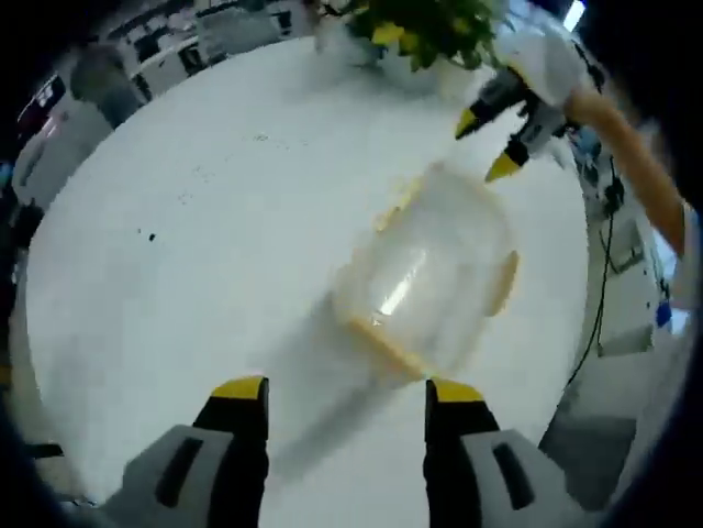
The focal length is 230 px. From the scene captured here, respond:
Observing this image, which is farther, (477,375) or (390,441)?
(477,375)

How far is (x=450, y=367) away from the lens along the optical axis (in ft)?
0.675

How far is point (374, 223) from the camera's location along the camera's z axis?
0.823 ft

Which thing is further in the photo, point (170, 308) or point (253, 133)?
point (253, 133)

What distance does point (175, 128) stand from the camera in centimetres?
30.0

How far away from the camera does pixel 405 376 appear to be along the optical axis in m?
0.199

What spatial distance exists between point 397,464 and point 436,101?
2.066 ft

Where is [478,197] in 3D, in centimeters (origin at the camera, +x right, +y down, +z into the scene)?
(19.1, -11.0, 29.1)

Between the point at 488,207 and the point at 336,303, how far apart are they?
0.851ft

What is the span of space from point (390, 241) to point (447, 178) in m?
0.149

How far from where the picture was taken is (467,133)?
0.739ft

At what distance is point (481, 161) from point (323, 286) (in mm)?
350

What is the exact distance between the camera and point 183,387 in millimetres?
164

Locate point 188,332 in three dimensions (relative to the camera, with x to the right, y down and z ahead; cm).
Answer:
(-16.0, 6.0, 18.6)

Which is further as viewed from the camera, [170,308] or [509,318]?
[509,318]

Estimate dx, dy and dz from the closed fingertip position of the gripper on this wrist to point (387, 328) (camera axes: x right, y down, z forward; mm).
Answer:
(39, 2, 89)

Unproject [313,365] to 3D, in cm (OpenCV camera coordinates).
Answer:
(-3.1, 8.3, 19.3)

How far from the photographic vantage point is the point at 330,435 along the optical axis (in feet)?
0.561

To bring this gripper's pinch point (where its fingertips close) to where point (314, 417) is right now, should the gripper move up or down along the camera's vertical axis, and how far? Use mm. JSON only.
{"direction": "down", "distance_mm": 78}

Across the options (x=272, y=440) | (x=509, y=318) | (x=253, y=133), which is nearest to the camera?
(x=272, y=440)

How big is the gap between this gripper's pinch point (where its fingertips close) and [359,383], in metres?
0.085

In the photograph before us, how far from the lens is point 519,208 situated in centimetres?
30.0

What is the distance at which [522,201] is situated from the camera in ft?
1.010

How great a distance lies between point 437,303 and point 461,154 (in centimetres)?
26.9

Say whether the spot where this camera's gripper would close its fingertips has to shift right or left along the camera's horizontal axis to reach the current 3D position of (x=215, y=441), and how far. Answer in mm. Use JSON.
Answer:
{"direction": "left", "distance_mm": 35}

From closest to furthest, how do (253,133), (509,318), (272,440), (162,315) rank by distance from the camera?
(272,440) < (162,315) < (509,318) < (253,133)

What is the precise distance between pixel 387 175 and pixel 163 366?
1.139 feet
